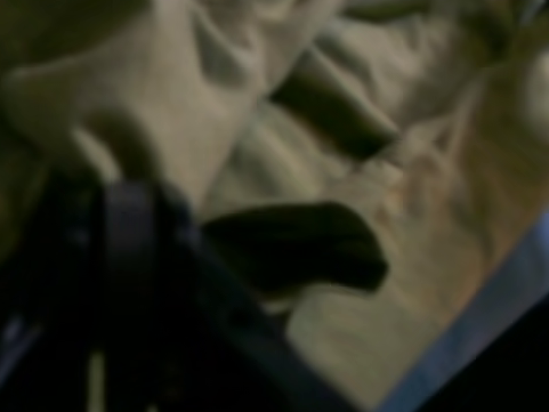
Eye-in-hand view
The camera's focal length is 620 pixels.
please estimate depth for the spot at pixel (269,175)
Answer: 263 millimetres
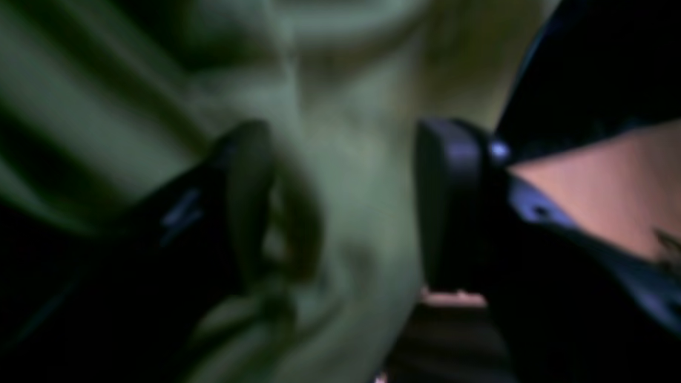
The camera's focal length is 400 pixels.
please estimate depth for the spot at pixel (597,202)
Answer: 1661 millimetres
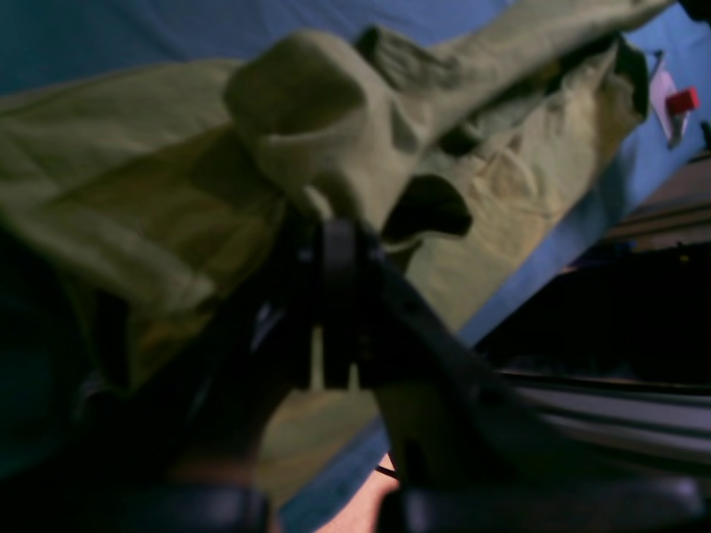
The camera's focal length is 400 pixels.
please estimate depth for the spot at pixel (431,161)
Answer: 266 millimetres
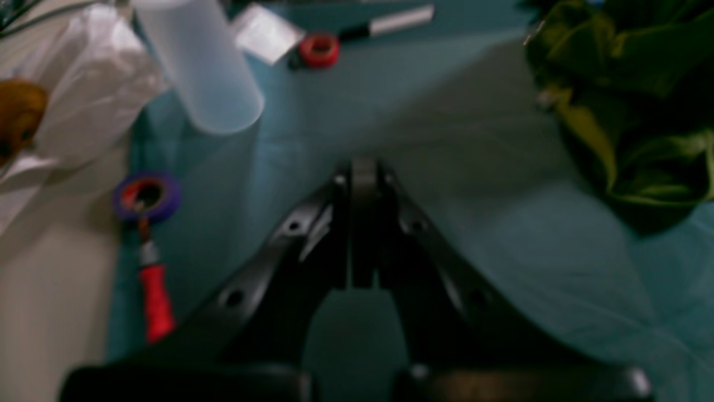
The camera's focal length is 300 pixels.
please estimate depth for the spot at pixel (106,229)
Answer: 278 millimetres
